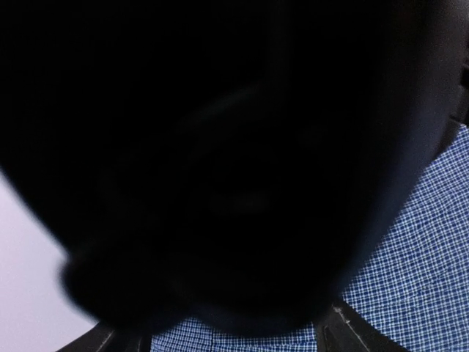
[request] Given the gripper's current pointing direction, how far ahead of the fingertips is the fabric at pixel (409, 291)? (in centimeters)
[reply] 5.1cm in the pointing direction.
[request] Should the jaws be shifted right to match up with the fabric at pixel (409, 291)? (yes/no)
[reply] Yes
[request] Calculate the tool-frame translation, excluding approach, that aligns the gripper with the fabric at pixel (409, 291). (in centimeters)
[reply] The gripper should go 16.8cm right and 9.1cm down.
